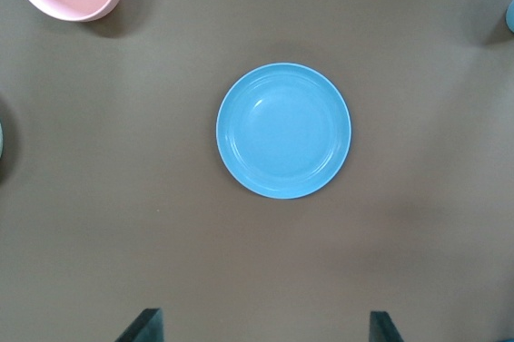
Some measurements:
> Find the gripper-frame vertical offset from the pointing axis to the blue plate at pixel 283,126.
4.5in up
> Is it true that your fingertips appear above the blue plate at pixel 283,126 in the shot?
no
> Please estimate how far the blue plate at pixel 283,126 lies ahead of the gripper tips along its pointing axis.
15.2in
